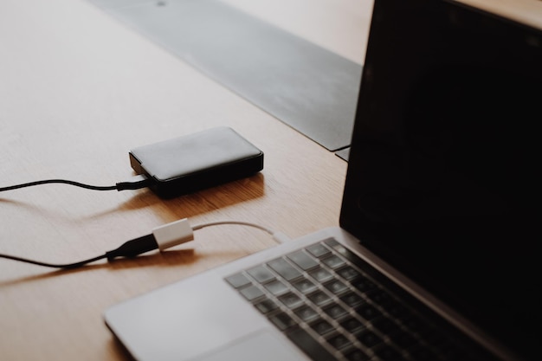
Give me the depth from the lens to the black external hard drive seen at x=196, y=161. 91.2 cm
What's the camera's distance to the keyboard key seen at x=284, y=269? 78.8 cm
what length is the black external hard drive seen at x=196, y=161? 11.6 cm
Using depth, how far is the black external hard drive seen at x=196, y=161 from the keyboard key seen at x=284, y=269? 16.9 cm
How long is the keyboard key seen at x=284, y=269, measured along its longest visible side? 2.5 cm
